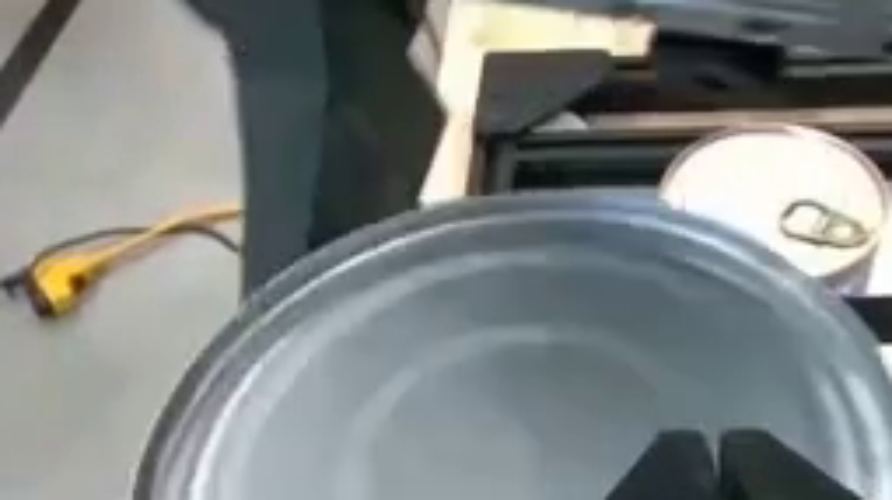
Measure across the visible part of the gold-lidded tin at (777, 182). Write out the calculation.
Actual span ≈ 8.0 cm
Opposite edges: (697, 142), (878, 233)
Apparent span = √((878 - 697)² + (233 - 142)²) = 203 px
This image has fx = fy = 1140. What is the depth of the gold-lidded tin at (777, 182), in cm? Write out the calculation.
Depth = focal length · actual span / apparent span = 1140 · 8.0 / 203 = 44.9 cm
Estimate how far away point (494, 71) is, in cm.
52.5
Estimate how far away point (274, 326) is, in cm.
13.0
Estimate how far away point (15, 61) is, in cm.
205.1
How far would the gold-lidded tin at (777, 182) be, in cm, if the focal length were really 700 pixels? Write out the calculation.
Depth = focal length · actual span / apparent span = 700 · 8.0 / 203 = 27.6 cm
